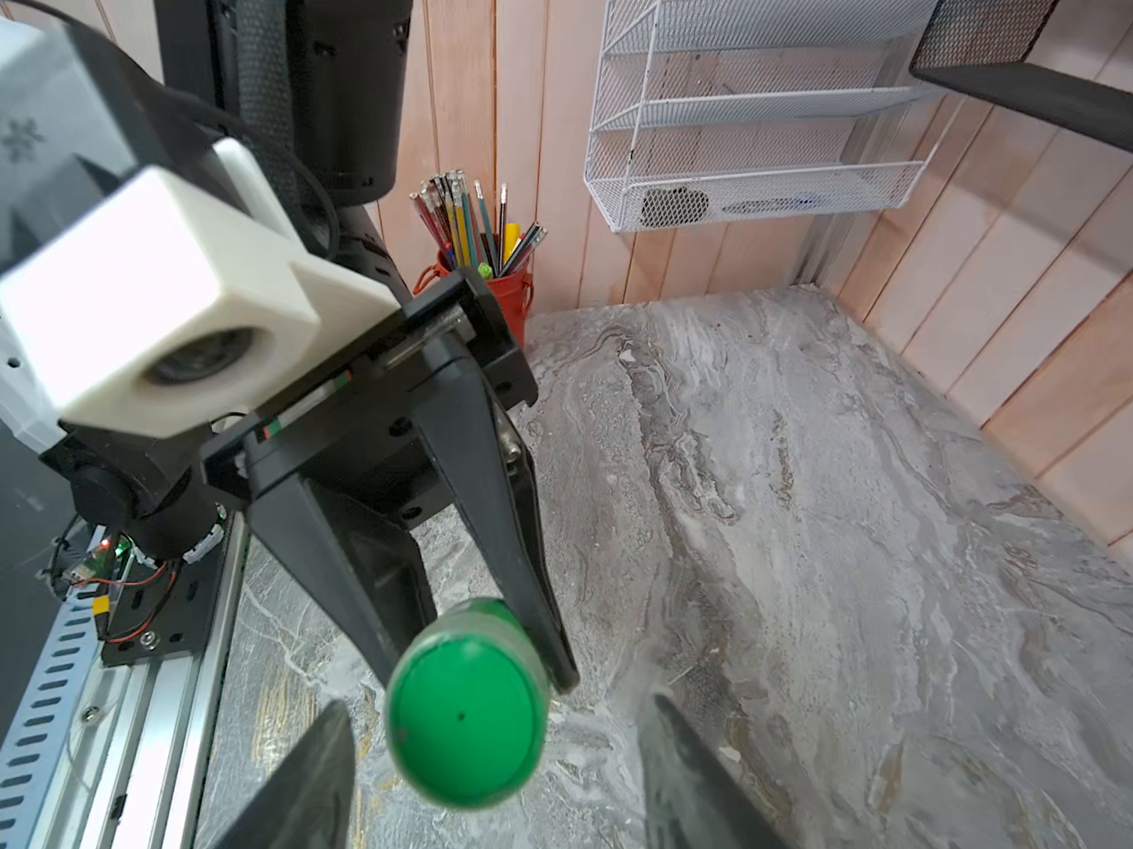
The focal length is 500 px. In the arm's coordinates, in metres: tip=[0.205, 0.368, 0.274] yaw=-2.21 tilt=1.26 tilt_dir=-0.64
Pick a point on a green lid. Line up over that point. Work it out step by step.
Green lid: at (465, 724)
Going straight down, the gripper lands at: (504, 727)
Gap right in the image ≈ -0.008 m
Gap up in the image ≈ 0.000 m
Image right, in the arm's axes = (cos(yaw), sin(yaw)) = (cos(-2.21), sin(-2.21)) = (-0.597, -0.803)
Image up, in the arm's axes = (-sin(yaw), cos(yaw)) = (0.803, -0.597)
Move = gap right × image right + gap up × image up = -0.008 × (-0.597, -0.803) + 0.000 × (0.803, -0.597) = (0.005, 0.006) m
Target = tip + move = (0.205, 0.368) + (0.005, 0.006) = (0.210, 0.374) m
Length of the move = √(0.005² + 0.006²) = 0.008 m
Lined up to begin with (within 0.02 m)? 0.008 < 0.02, so yes
